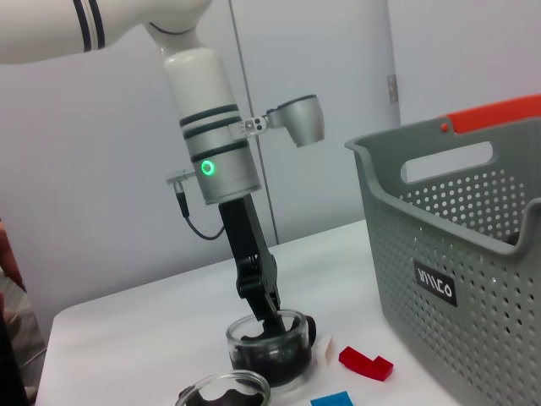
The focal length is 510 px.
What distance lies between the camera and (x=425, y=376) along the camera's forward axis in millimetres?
461

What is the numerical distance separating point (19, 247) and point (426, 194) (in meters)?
0.625

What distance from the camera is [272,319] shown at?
49.7cm

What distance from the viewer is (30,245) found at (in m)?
0.817

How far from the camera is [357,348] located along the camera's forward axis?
0.528 metres

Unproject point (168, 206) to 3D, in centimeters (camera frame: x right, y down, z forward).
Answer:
(-17.9, 0.4, 85.3)

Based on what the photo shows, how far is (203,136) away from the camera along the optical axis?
1.485 feet

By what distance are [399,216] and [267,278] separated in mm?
143

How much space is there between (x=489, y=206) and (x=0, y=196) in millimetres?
698

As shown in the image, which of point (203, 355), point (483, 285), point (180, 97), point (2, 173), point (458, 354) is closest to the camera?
point (483, 285)

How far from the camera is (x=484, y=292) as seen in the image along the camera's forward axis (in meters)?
0.333

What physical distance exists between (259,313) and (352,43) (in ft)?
1.753

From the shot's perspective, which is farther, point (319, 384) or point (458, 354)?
point (319, 384)

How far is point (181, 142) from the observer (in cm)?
83.4

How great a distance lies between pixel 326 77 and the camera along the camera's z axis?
33.90 inches

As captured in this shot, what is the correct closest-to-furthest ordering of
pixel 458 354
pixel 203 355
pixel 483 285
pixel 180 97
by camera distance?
pixel 483 285, pixel 458 354, pixel 180 97, pixel 203 355

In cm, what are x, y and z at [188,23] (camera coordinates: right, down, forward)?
(-7.7, -16.0, 45.5)

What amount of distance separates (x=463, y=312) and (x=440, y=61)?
0.532 m

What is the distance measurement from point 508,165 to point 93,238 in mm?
621

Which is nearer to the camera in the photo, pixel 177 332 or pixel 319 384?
pixel 319 384

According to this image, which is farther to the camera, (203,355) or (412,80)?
(412,80)

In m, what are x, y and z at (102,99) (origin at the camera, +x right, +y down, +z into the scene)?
(-0.266, -0.161, 0.792)

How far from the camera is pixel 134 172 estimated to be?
828 mm
